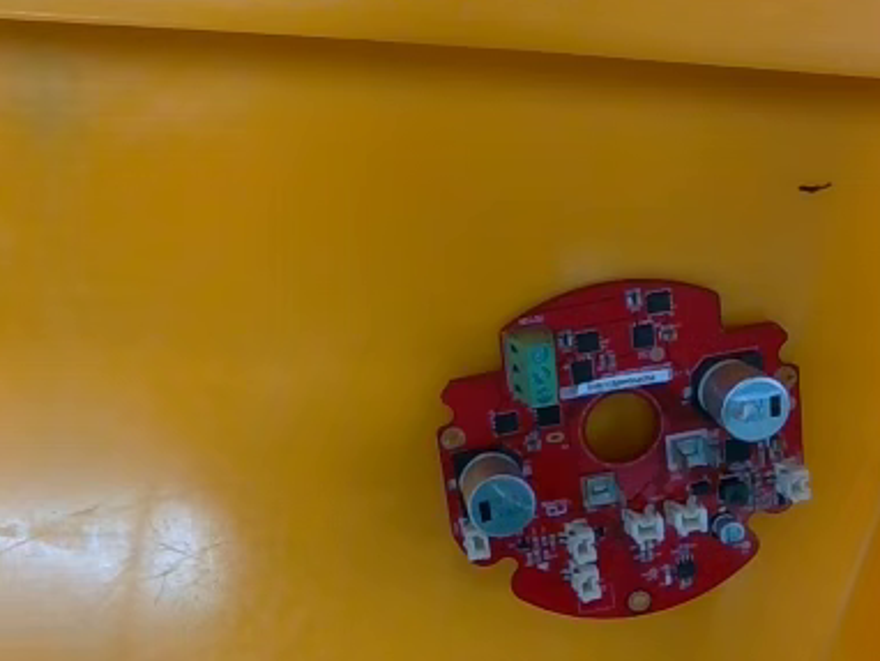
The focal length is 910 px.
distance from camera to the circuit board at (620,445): 23.2 centimeters
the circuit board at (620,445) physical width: 9.2 centimeters
